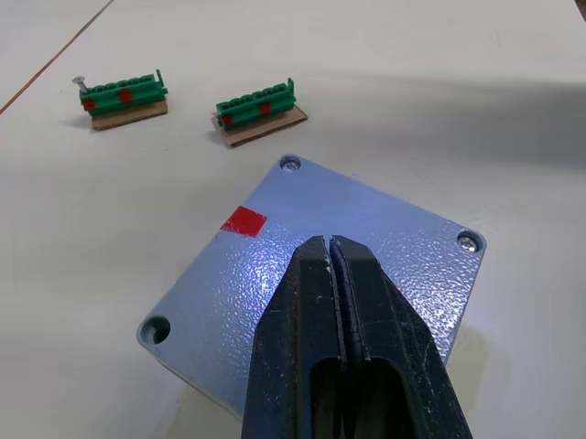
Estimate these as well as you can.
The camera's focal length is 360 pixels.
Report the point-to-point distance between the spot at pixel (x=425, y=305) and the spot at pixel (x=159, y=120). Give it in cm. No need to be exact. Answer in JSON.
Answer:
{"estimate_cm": 16}
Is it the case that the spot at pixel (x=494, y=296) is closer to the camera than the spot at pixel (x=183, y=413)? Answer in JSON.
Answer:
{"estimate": false}
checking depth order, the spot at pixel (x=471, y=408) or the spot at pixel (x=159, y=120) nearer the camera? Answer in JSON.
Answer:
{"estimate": "spot at pixel (x=471, y=408)"}
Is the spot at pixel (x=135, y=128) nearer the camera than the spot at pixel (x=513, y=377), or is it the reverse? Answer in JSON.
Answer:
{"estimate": "spot at pixel (x=513, y=377)"}
